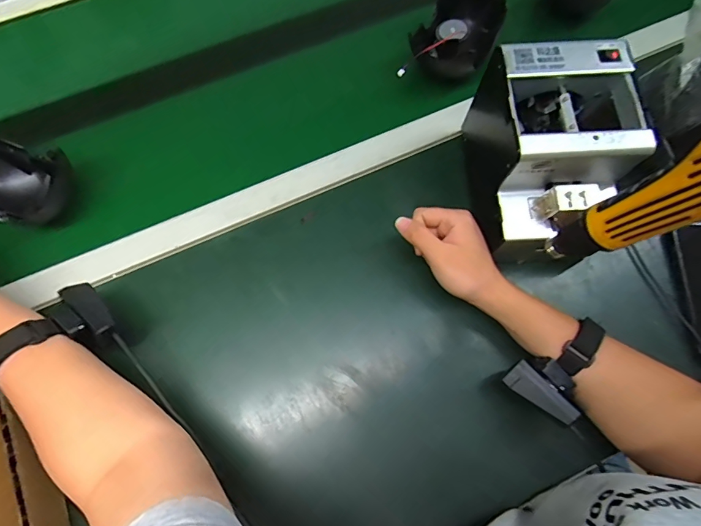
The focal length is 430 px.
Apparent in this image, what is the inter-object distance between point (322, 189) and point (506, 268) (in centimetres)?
24.7

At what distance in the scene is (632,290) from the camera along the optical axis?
0.495 m

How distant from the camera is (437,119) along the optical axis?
0.548 meters

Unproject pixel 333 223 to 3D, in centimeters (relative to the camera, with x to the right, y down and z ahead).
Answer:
(-2.1, -4.7, 50.7)

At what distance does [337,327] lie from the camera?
0.475 metres

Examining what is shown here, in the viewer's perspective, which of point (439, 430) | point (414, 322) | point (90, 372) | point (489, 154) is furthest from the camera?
point (489, 154)

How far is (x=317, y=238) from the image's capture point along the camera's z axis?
1.644 feet

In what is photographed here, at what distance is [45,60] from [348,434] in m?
0.984

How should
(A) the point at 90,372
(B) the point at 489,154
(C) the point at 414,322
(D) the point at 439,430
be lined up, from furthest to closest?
(B) the point at 489,154 → (C) the point at 414,322 → (D) the point at 439,430 → (A) the point at 90,372

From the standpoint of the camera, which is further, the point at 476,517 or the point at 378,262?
the point at 378,262

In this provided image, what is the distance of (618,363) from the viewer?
0.408 m

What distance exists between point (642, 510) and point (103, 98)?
42.02 inches

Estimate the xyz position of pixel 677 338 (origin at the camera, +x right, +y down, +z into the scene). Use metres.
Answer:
(0.368, 0.085, 0.480)

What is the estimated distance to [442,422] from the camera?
0.442 meters

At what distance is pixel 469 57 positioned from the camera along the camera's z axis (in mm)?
554

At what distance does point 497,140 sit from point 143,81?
0.754m

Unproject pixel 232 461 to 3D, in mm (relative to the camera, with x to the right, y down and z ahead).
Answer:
(-116, 195, 419)

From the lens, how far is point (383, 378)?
1.502 ft

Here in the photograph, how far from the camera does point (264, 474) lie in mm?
420

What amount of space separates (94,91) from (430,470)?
95.1 centimetres

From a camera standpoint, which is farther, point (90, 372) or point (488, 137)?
point (488, 137)

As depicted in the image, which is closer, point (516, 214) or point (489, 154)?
point (516, 214)

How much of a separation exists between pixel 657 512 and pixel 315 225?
15.33 inches
